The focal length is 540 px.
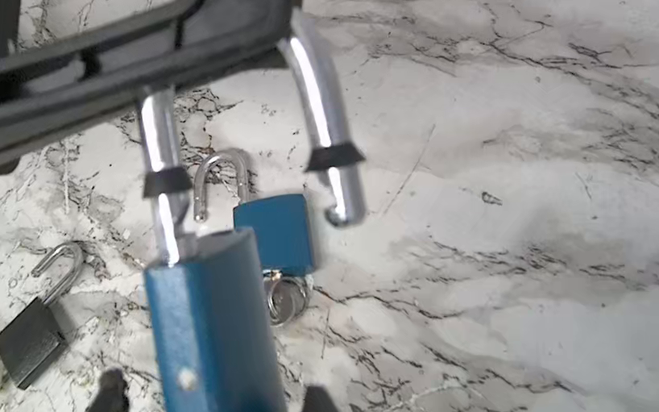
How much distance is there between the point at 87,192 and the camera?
0.303 meters

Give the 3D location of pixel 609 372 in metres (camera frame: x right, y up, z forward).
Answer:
(0.099, -0.054, 0.238)

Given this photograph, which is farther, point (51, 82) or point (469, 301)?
point (469, 301)

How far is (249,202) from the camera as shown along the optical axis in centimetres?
27.1

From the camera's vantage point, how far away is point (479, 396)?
239 mm

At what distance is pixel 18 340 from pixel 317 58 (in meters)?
0.248

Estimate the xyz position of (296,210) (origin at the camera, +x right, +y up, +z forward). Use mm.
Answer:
(-18, -1, 266)

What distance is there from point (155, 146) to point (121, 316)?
0.213 m

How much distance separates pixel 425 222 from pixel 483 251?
0.026 m

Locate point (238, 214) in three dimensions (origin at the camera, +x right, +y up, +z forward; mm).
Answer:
(-47, -3, 270)

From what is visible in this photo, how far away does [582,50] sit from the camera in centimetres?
29.6

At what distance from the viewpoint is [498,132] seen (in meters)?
0.284

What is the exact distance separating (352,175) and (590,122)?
0.738 feet

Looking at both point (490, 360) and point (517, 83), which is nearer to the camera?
point (490, 360)

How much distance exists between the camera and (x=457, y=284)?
0.257 m

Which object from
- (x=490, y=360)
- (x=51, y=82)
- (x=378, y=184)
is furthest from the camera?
(x=378, y=184)

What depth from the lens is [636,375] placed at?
0.777 feet

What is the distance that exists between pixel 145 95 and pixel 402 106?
23.3 cm

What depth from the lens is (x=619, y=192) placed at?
0.265 meters

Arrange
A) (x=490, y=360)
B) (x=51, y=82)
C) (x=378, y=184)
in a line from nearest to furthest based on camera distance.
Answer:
(x=51, y=82) < (x=490, y=360) < (x=378, y=184)

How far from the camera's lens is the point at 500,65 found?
299mm

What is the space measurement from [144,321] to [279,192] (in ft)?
0.298
